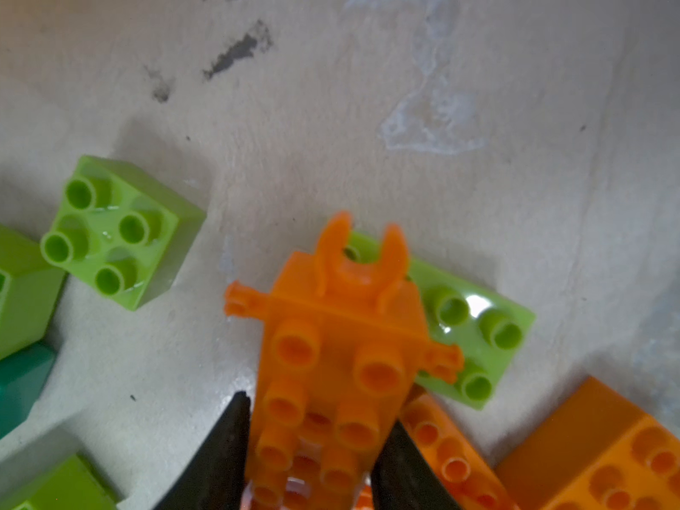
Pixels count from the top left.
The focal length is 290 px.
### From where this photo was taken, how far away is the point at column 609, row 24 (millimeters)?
92 mm.

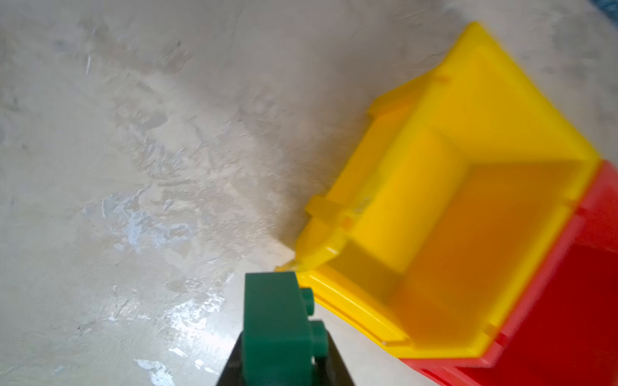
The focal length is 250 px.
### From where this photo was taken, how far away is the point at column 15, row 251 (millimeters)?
160 mm.

